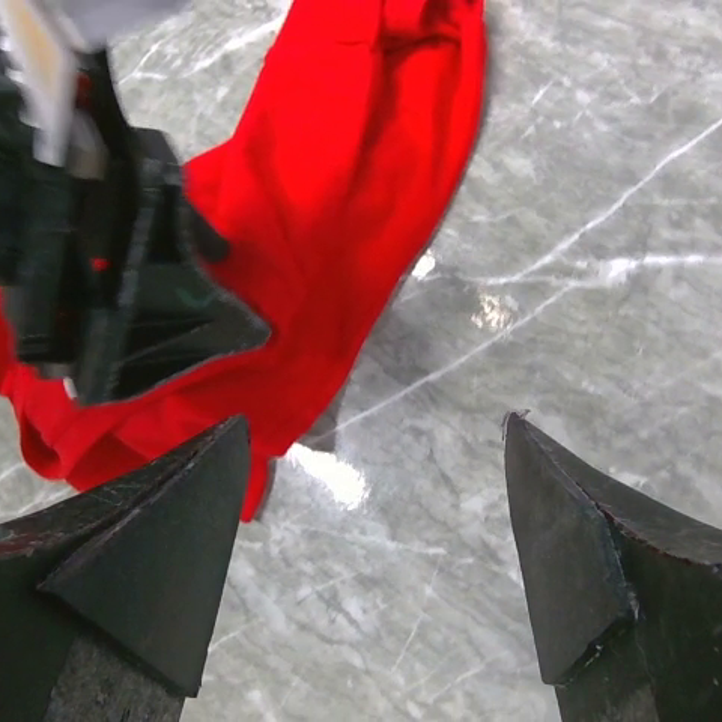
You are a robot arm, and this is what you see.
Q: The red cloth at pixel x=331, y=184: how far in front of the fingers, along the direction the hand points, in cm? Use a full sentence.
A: The fingertips would draw level with the red cloth after a forward move of 19.2 cm.
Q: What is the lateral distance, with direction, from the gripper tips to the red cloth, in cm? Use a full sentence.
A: The side offset from the fingertips to the red cloth works out to 3.0 cm left.
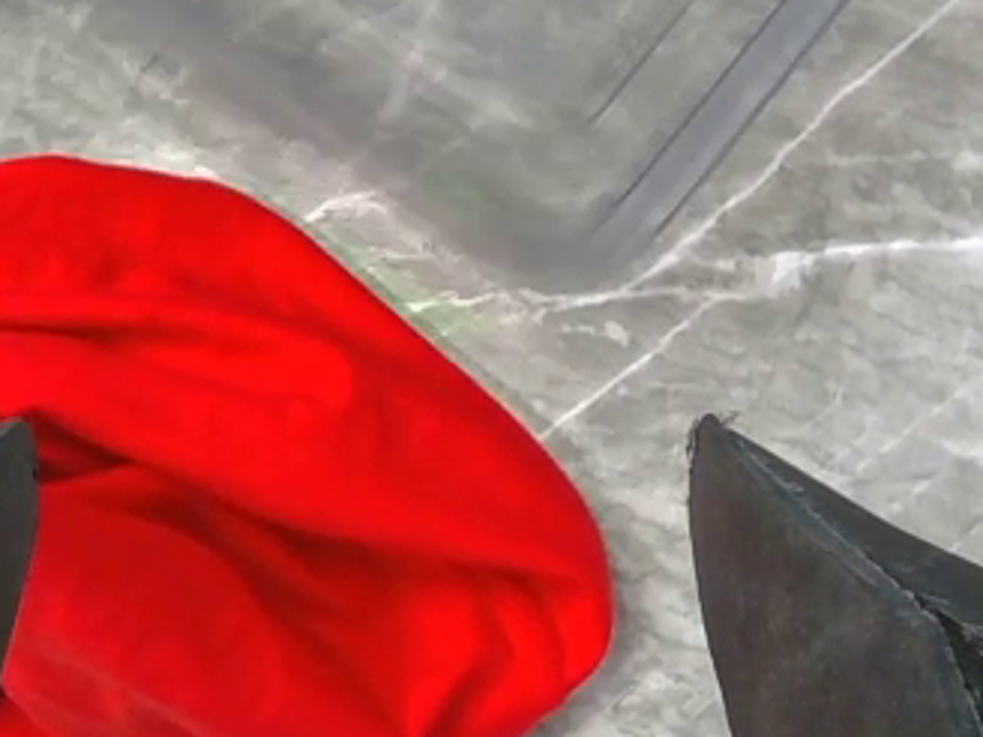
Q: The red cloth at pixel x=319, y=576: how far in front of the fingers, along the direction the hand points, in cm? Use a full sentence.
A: The fingertips would draw level with the red cloth after a forward move of 6.8 cm.
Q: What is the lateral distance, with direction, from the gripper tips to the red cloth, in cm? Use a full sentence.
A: The side offset from the fingertips to the red cloth works out to 1.7 cm left.
